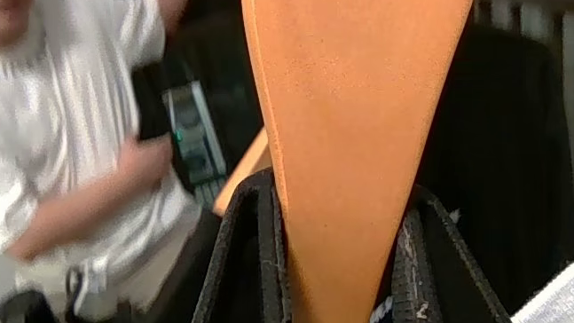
Give me the direct distance from pixel (114,252) to pixel (130,158).
[a] 0.21 m
[b] 0.11 m
[c] 0.03 m
[d] 0.05 m

[a]

Work out how far pixel (51,80) is from the camera's viewpoint.
[a] 2.11 m
[b] 3.66 m
[c] 1.22 m

[c]

depth of pixel (120,108)
[a] 1.31 m
[b] 0.56 m
[c] 2.01 m
[d] 0.86 m

[a]

Depth of pixel (113,27) from the viewer?
[a] 2.51 m
[b] 1.37 m

[b]

Along the viewing direction, how far away is pixel (114,252)?
[a] 0.67 m
[b] 0.36 m
[c] 1.25 m

[c]

what is distance of pixel (16,225) to the camera
[a] 0.55 m
[b] 1.10 m

[b]

What depth would a depth sensor at the camera report for pixel (130,158)?
[a] 0.26 m
[b] 2.78 m
[c] 1.26 m
[d] 0.58 m

[c]

How far is pixel (18,114) from me, looking through this camera?
[a] 2.51 m
[b] 1.16 m

[b]

